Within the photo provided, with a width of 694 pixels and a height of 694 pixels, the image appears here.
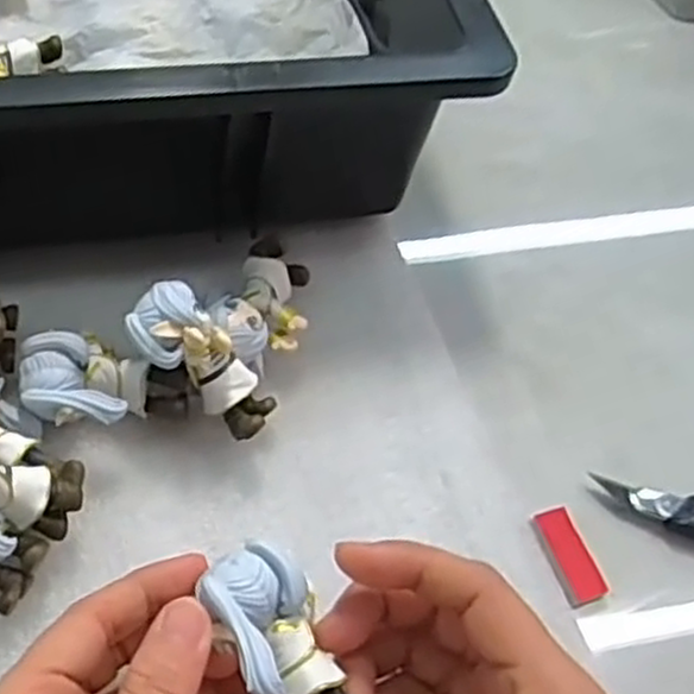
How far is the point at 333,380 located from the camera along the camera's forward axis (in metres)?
0.36

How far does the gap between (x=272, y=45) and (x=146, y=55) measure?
2.35 inches

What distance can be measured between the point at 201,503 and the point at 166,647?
0.09m

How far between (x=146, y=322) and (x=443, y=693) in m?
0.15

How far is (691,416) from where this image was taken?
388mm

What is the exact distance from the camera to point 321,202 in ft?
1.31

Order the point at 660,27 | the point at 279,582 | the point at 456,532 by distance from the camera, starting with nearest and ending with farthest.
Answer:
the point at 279,582
the point at 456,532
the point at 660,27

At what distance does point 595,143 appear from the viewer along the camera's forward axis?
1.527 ft

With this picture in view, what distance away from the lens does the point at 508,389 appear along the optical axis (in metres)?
0.38

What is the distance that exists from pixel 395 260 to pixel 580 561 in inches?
5.76

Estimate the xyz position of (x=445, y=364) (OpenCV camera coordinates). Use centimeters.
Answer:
(3.8, 0.8, 37.6)

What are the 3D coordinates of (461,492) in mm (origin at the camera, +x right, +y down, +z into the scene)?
(41, 56, 346)

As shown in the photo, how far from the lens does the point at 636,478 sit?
1.185 ft

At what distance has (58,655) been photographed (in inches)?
9.22

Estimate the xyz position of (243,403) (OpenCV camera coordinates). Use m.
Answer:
(-0.040, 0.022, 0.331)

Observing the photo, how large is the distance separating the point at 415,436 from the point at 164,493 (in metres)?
0.10

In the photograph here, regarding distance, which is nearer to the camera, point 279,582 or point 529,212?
point 279,582

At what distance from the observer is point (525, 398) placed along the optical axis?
1.233ft

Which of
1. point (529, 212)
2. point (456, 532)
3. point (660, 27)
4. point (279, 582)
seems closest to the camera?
point (279, 582)

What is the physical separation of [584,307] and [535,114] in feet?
0.39

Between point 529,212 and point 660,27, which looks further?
point 660,27

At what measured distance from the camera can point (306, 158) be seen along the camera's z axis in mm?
384
